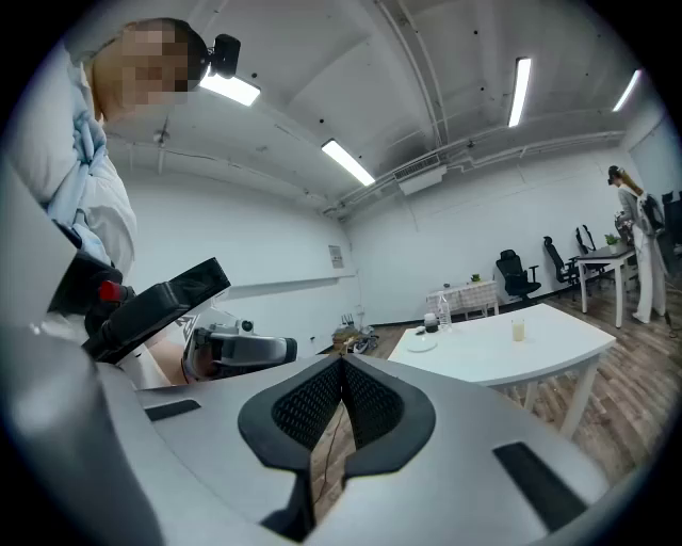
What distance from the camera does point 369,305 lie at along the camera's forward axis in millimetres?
4040

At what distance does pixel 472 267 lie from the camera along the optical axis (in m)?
2.646

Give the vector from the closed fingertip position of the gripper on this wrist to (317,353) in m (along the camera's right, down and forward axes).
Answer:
(-0.447, 1.345, 2.662)

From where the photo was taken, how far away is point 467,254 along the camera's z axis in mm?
2698

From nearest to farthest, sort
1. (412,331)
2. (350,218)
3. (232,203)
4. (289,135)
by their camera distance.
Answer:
(412,331), (289,135), (232,203), (350,218)

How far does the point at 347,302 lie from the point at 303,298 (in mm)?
1277

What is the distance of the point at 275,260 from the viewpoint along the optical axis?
7.956ft

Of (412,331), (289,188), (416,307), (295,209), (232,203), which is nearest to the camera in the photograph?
(412,331)

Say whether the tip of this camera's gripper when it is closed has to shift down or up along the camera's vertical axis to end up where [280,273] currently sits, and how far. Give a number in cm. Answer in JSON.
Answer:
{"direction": "up", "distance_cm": 10.5}

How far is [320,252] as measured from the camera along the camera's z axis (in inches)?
129.31

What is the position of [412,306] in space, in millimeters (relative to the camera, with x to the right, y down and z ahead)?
(1580, 662, 3397)

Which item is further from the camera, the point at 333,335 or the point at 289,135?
the point at 333,335

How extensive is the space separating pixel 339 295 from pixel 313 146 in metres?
2.818

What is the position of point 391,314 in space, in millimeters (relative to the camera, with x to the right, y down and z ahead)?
(1183, 888, 3708)

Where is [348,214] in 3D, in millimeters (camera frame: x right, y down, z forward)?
(186, -1642, 4113)

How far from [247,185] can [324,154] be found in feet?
4.342

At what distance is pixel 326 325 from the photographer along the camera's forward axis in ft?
10.157

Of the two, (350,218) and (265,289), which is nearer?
(265,289)

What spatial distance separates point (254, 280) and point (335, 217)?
268.3 centimetres

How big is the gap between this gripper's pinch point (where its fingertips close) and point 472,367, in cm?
61.5

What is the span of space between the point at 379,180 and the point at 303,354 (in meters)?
3.640

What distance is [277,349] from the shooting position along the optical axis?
149mm

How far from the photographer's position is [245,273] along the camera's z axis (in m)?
2.009

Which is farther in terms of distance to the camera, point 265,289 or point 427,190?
point 427,190

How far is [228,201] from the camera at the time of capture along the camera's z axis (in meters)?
1.948

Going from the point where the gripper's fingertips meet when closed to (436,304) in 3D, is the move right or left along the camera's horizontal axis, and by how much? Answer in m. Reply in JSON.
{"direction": "right", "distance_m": 1.365}

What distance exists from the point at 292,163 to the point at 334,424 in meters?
3.367
